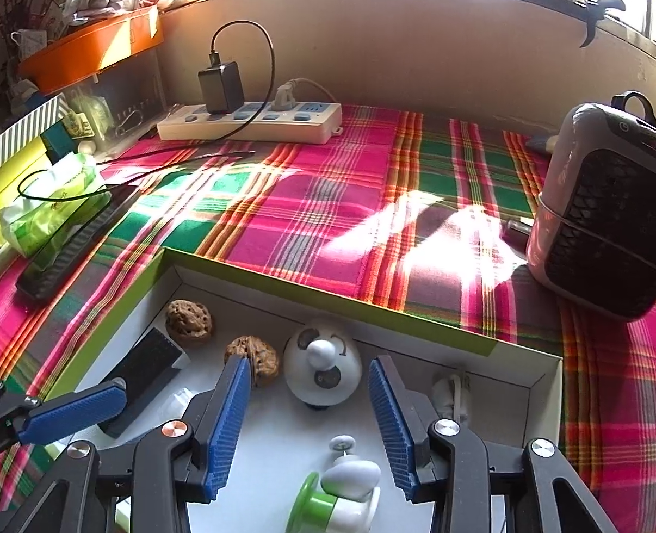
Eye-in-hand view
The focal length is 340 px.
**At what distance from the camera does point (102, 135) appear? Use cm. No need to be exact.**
43

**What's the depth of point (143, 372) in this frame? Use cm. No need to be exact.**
15

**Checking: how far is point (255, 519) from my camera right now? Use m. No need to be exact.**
0.12

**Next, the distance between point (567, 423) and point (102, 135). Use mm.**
654

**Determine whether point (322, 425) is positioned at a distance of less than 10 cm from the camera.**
No

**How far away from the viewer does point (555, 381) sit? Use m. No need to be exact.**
0.13

